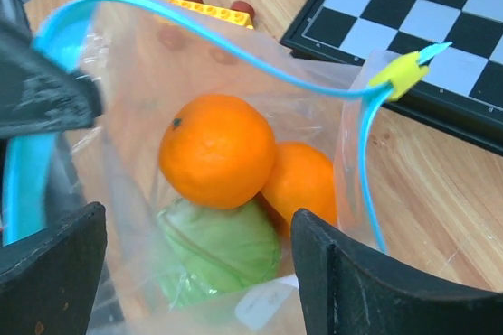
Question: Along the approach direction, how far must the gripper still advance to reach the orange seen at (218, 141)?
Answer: 7.6 cm

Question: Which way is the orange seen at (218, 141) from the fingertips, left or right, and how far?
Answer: right 0.9 cm

